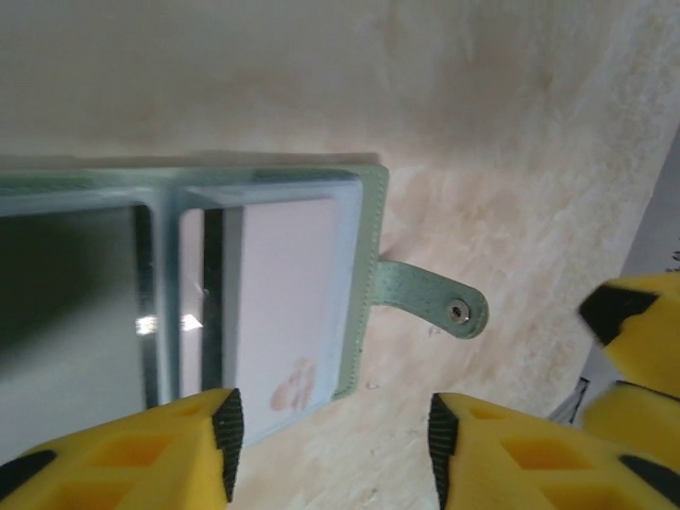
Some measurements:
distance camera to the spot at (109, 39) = 9.1 cm
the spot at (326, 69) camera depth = 13.2 cm
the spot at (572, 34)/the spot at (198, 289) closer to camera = the spot at (198, 289)
